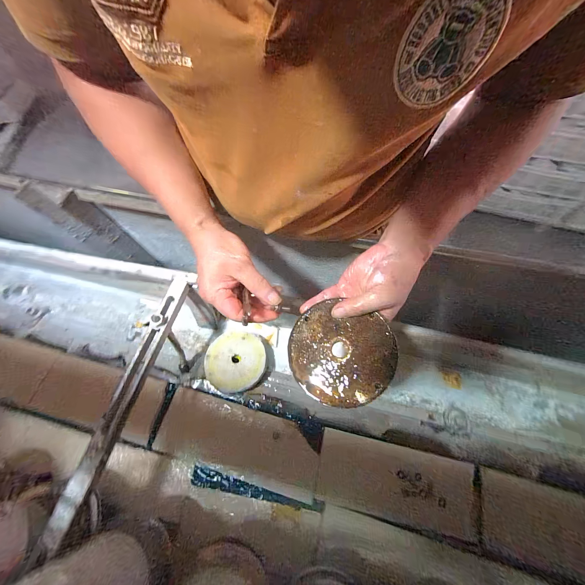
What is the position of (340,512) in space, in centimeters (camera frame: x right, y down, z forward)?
(7.9, 36.6, 42.0)

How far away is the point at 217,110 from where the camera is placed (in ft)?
0.66

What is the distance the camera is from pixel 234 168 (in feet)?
0.84

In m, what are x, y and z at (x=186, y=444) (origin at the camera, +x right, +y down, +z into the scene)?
(-0.199, 0.285, 0.472)

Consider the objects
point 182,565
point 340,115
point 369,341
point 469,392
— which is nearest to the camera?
point 340,115

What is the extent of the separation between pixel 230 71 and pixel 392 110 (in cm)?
11.4

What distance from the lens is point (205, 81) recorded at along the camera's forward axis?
0.18 m

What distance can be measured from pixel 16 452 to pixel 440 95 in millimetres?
787

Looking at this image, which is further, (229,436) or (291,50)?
(229,436)

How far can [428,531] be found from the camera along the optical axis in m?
0.40

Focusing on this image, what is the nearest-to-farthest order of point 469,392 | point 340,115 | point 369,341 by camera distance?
point 340,115 → point 369,341 → point 469,392

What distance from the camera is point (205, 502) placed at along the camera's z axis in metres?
0.43

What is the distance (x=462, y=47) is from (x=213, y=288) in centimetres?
27.2

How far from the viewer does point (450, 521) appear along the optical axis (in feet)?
1.33

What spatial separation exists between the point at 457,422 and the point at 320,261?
0.40 metres

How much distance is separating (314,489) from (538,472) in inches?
15.78

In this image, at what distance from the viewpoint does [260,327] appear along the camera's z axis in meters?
0.56

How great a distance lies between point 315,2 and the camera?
13.6 cm

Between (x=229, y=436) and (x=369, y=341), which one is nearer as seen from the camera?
(x=369, y=341)

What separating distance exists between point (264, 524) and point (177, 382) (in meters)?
0.29

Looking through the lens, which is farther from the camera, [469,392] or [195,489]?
[469,392]

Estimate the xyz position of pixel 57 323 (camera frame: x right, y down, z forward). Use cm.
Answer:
(-54.7, 7.3, 58.7)

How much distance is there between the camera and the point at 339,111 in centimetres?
18.3
